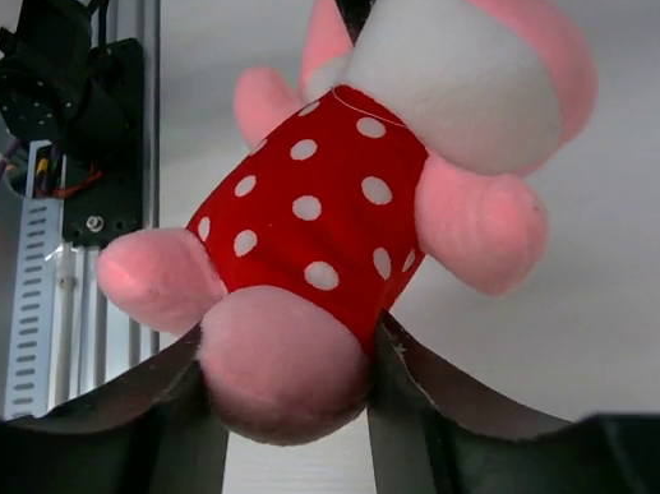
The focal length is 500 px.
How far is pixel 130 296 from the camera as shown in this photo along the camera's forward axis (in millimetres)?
122

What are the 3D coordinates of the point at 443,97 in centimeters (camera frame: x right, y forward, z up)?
(3.1, 13.6, 4.0)

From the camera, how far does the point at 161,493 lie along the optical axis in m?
0.06

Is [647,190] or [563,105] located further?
[647,190]

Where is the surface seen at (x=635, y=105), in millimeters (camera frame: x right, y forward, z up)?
(217, 360, 101)

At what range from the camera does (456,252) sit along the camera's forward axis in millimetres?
129

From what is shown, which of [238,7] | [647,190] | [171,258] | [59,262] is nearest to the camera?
[171,258]

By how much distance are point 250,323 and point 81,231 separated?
0.36 metres

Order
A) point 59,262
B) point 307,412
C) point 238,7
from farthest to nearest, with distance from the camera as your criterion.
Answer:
point 238,7 → point 59,262 → point 307,412

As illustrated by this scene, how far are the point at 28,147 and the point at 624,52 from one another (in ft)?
1.67

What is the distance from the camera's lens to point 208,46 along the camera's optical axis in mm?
452

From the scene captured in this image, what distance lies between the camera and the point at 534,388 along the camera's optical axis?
31.8cm

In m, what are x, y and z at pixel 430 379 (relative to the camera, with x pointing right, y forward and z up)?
(0.018, 0.090, -0.024)

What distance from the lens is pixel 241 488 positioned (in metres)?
0.33

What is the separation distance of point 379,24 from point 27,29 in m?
0.27

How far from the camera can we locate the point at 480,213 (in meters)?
0.12

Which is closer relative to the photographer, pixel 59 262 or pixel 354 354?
pixel 354 354

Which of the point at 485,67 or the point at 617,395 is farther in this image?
the point at 617,395

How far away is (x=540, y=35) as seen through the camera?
0.13 meters

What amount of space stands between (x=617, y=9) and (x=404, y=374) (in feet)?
1.35

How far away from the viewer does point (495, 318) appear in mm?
335

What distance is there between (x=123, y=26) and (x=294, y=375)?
0.49 meters
